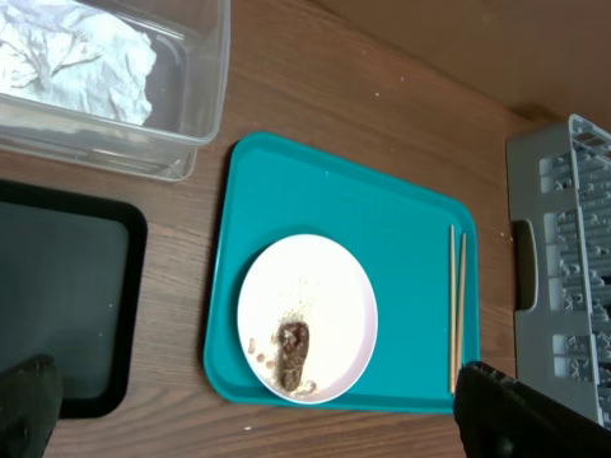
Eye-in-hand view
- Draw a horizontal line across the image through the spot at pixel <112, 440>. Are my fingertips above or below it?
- In the image, the fingertips are above the spot at pixel <112, 440>.
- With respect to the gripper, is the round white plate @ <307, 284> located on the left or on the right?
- Right, I think.
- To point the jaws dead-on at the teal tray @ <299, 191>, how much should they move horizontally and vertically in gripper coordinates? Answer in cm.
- Aligning the claw with the teal tray @ <299, 191> in the end effector's frame takes 4.9 cm to the right and 11.1 cm down.
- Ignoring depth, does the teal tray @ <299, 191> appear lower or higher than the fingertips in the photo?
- The teal tray @ <299, 191> is higher in the photo.
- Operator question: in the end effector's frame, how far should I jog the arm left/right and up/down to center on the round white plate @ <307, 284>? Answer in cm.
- Move the gripper 5.5 cm to the right and 19.7 cm down.
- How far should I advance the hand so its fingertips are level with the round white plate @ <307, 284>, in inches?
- Still 13.2 in.
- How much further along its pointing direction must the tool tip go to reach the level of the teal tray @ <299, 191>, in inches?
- 16.2 in in the pointing direction.
